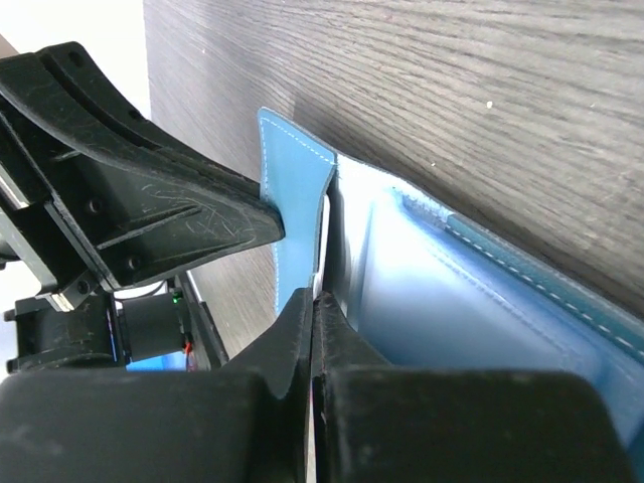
Q: Need depth of the credit card at <324, 240> from the camera. In millimetres, please. Number only.
A: 149
Q: From where the camera stands, is pixel <455, 153> or pixel <48, 283> closer?
A: pixel <455, 153>
Q: Which is farther from the spot the photo was taken from, pixel <547, 337> or pixel <446, 232>?
A: pixel <446, 232>
